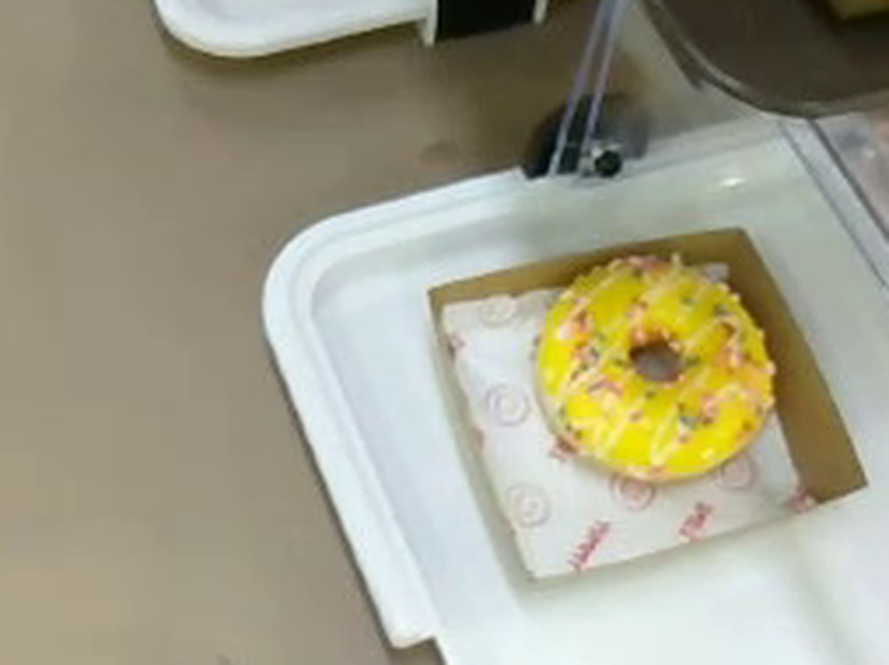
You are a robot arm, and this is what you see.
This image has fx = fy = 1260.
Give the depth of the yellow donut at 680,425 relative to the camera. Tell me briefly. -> The yellow donut at 680,425 sits 48.4 cm from the camera.
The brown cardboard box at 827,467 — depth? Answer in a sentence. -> The depth of the brown cardboard box at 827,467 is 49.2 cm.
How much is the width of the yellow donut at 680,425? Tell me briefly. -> The yellow donut at 680,425 is roughly 9.3 cm across.
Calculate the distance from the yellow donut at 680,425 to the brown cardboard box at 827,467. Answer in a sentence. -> In the real scene, the yellow donut at 680,425 and the brown cardboard box at 827,467 are separated by 6.3 cm, point to point.
